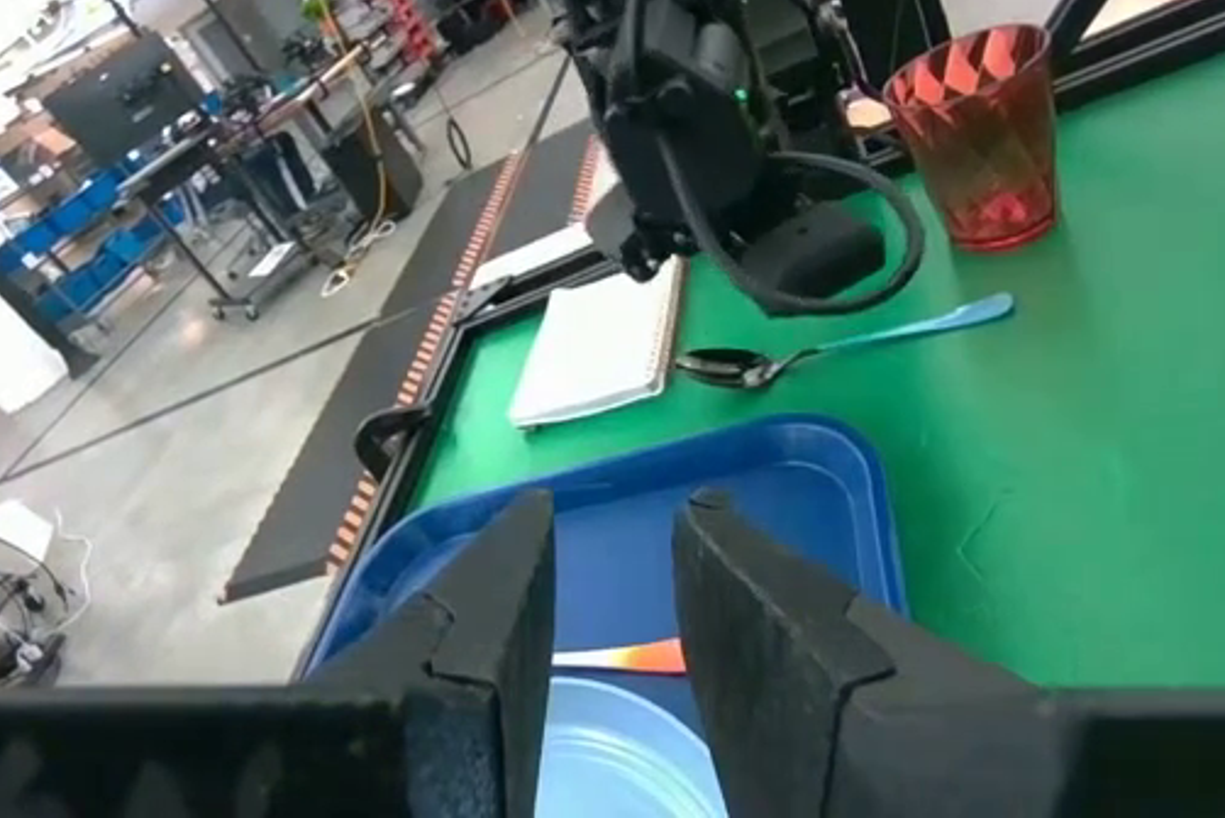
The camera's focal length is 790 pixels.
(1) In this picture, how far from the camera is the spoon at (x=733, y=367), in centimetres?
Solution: Maybe 55.6 centimetres.
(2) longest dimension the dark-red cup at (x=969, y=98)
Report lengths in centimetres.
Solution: Estimated 14.2 centimetres.
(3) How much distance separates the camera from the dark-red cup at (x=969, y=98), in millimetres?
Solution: It's roughly 458 millimetres from the lens.
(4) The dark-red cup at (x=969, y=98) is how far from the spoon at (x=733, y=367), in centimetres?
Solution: Estimated: 21.7 centimetres.
